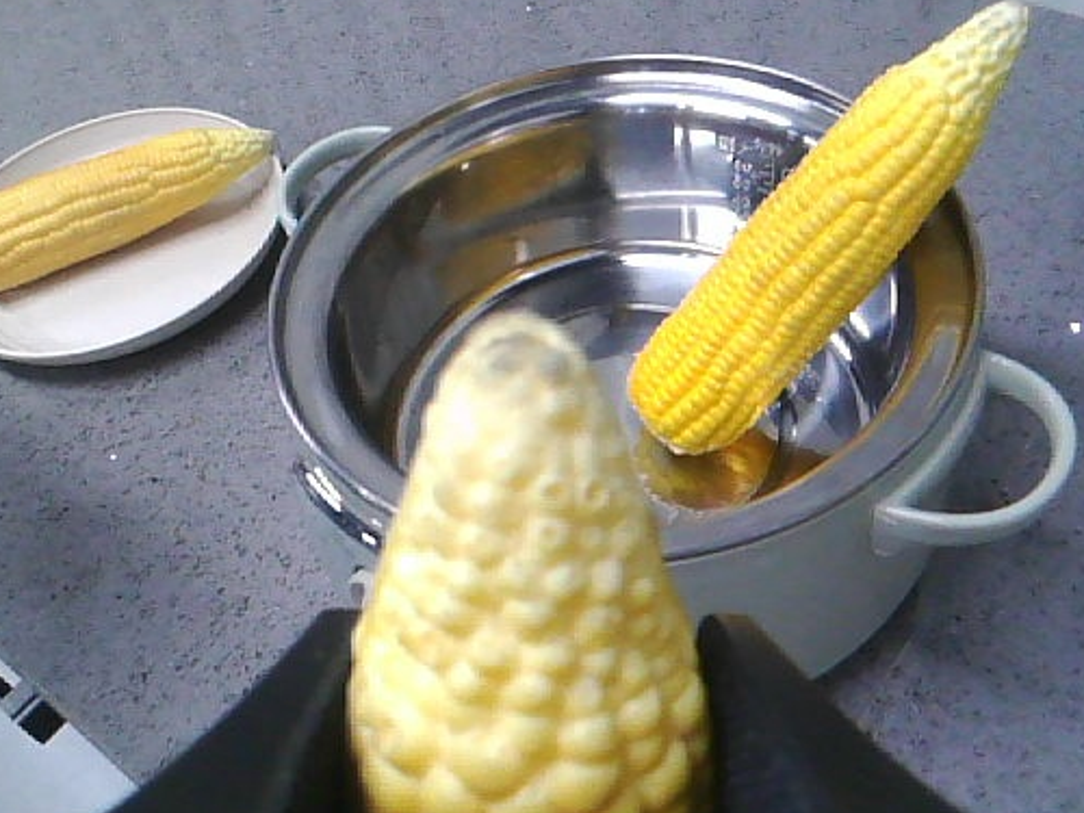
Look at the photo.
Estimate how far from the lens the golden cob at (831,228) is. I'd estimate 13.5 in.
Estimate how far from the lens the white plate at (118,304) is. I'd estimate 22.4 in.
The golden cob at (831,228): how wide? Just about 1.7 in.
